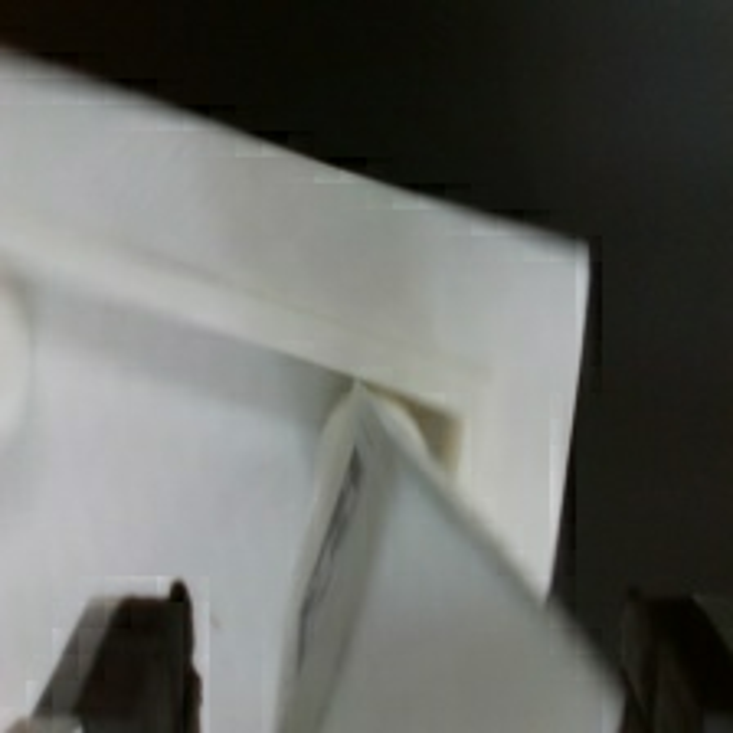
* **farther item, point (53, 243) vs point (607, 335):** Point (607, 335).
* **lens-to-point (289, 122) distance:** 14.6 centimetres.
* **point (679, 122) z distance from camera:** 15.1 centimetres.
* **point (47, 463) z distance from camera:** 14.7 centimetres.
* **point (580, 397) distance from viewpoint:** 15.4 centimetres.
* **point (322, 132) distance to camera:** 14.7 centimetres.
